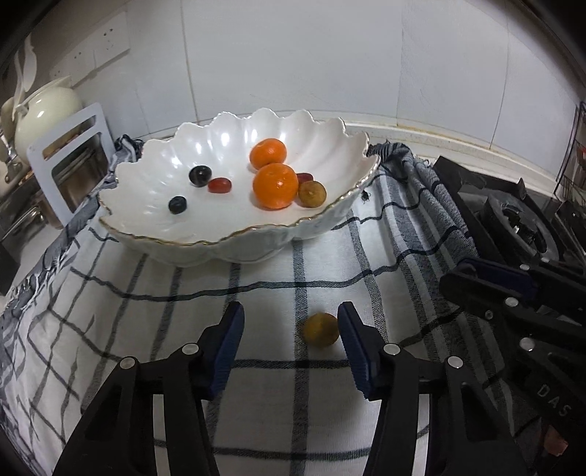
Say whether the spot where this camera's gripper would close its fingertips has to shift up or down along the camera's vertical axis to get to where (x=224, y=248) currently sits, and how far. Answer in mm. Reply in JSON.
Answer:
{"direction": "up", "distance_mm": 35}

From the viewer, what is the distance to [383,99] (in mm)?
287

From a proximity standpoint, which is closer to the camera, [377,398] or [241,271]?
[377,398]

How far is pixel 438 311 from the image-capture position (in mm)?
131

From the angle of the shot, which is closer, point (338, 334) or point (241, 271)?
point (338, 334)

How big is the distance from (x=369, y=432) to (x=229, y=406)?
0.087 meters

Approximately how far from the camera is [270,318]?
6.02 inches

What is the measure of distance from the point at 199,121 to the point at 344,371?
403 millimetres

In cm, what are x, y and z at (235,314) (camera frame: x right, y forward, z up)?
(-2.7, 10.4, -3.2)

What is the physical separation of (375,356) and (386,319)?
0.268ft

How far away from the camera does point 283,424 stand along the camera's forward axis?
0.103 meters

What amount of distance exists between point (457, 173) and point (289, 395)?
0.856ft

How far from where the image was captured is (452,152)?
32.5 centimetres

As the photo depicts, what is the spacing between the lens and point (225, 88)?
0.919ft

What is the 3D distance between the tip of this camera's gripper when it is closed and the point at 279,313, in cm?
2.8

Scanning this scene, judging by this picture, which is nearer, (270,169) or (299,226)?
(299,226)

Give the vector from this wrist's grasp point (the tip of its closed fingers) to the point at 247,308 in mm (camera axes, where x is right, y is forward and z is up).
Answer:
(-31, 28, -9)

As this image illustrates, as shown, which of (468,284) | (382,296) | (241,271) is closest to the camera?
(468,284)

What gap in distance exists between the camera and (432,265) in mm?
166

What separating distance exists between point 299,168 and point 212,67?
0.739 feet

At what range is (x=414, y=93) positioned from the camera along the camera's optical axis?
26.7 cm

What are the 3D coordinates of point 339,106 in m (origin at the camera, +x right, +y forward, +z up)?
(0.080, 0.306, 0.230)

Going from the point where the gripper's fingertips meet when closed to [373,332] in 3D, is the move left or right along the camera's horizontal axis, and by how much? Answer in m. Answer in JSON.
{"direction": "right", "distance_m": 0.036}

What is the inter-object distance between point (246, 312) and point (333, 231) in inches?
4.29

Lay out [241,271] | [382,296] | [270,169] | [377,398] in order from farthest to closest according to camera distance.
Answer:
[270,169]
[241,271]
[382,296]
[377,398]

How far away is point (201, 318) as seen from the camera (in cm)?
15.2

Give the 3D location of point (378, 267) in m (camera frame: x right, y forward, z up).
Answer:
(0.073, 0.175, -0.015)
